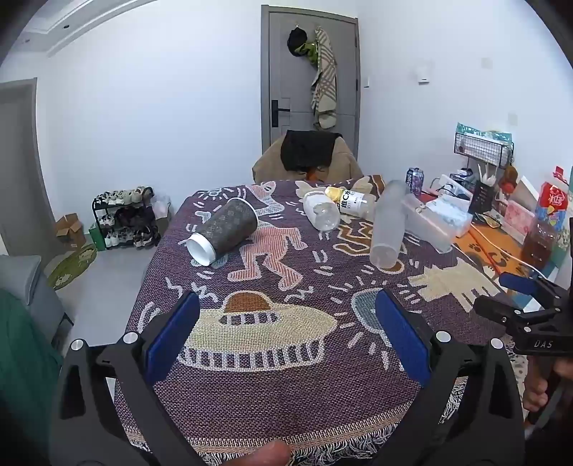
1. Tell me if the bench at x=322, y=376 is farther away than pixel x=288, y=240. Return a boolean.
false
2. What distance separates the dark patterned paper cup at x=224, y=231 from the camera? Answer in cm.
I'd say 38.5 centimetres.
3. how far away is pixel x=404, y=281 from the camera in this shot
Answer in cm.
Depth: 33.7 centimetres.
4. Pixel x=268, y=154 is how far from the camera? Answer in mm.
The camera is 1187 millimetres from pixel x=268, y=154.
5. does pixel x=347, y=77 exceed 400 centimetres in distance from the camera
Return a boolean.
false
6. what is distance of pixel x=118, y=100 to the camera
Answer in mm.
It's roughly 1250 millimetres from the lens.
